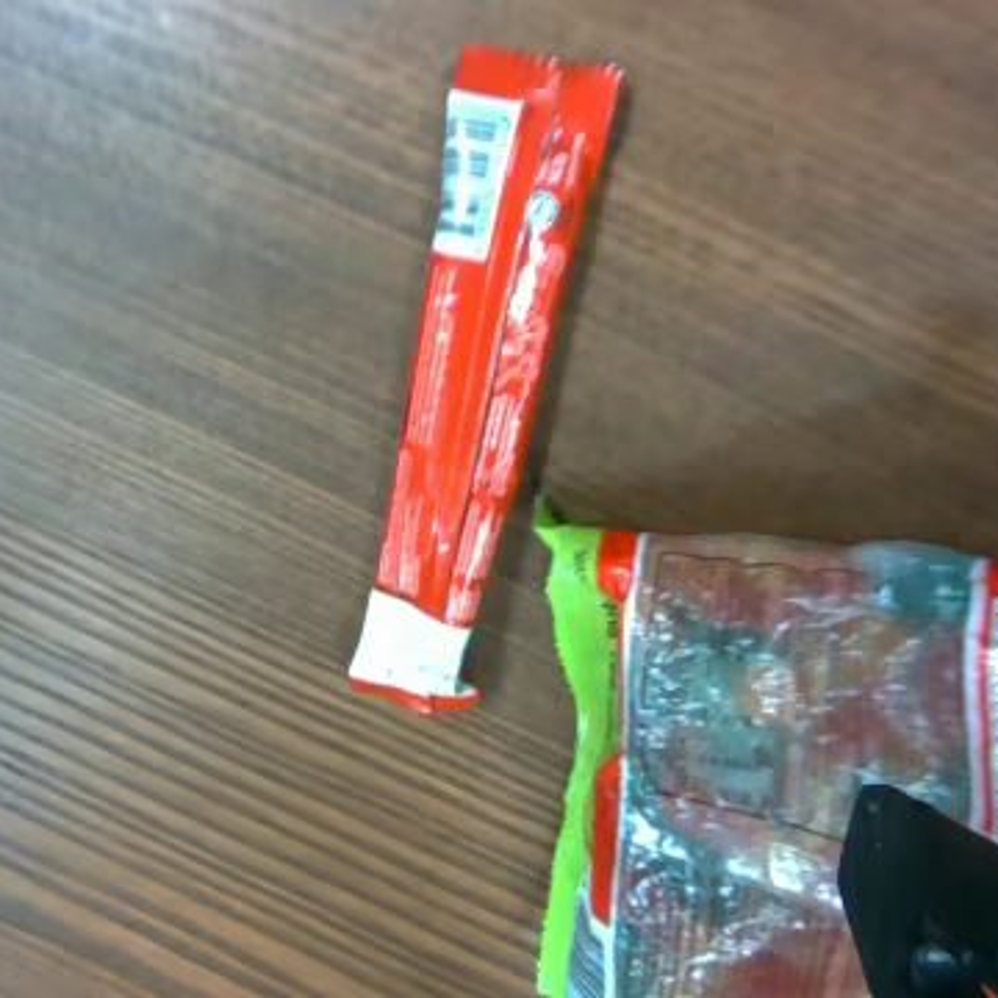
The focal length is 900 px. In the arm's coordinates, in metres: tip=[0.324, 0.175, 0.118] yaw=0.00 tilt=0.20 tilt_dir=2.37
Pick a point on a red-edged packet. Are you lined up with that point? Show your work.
Red-edged packet: at (533, 101)
Spot straight below the gripper: (486, 505)
Offset right in the image ≈ 0.008 m
Offset up in the image ≈ 0.086 m
Image right, in the arm's axes = (cos(yaw), sin(yaw)) = (cos(0.00), sin(0.00)) = (1.000, 0.000)
Image up, in the arm's axes = (-sin(yaw), cos(yaw)) = (0.000, 1.000)
Move = offset right * image right + offset up * image up = 0.008 * (1.000, 0.000) + 0.086 * (0.000, 1.000) = (0.008, 0.086) m
Target = tip + move = (0.324, 0.175) + (0.008, 0.086) = (0.332, 0.261) m
Length of the move = sqrt(0.008^2 + 0.086^2) = 0.086 m
Lined up (within 0.02 m)? 0.086 >= 0.02, so no
